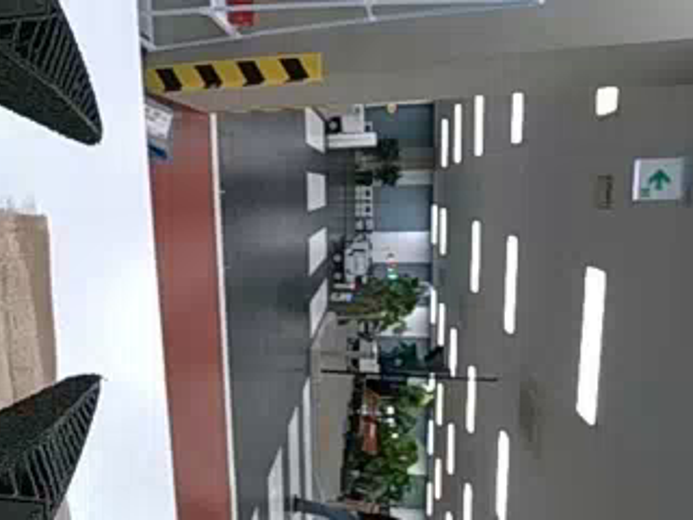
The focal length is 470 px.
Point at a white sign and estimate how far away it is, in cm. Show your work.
Position in the image: (659, 174)
Edge pixels: (660, 159), (660, 200)
Span in the image = 200 - 159 = 41 px
Actual span ≈ 22.1 cm
Depth = focal length * actual span / span in the image = 470 * 22.1 / 41 = 253.3 cm
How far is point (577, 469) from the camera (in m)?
3.93
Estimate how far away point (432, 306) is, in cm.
1073.3
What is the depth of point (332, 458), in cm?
868.5
